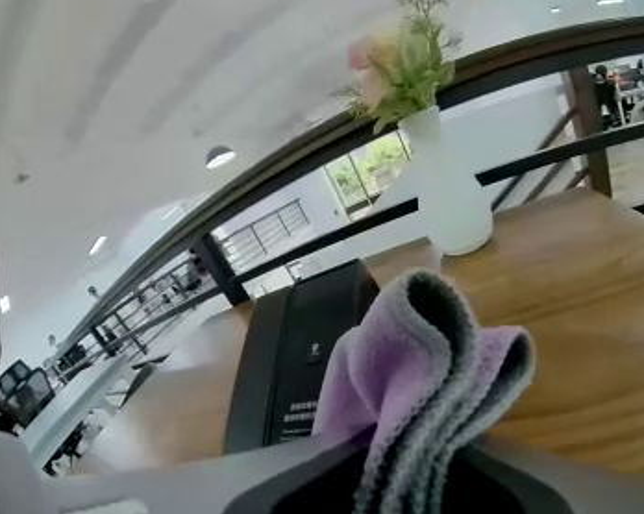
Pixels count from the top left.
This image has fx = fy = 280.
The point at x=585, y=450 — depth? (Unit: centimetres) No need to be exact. Roughly 9 centimetres from the viewpoint.
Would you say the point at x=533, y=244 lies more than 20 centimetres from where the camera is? Yep
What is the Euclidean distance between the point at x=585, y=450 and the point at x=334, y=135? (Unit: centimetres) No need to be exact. Best guess: 68 centimetres.
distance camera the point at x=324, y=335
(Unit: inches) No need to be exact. It's about 9 inches away.
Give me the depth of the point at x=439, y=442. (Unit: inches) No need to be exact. Somewhere near 3 inches.
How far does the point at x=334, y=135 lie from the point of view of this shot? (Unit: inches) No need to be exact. About 25 inches.
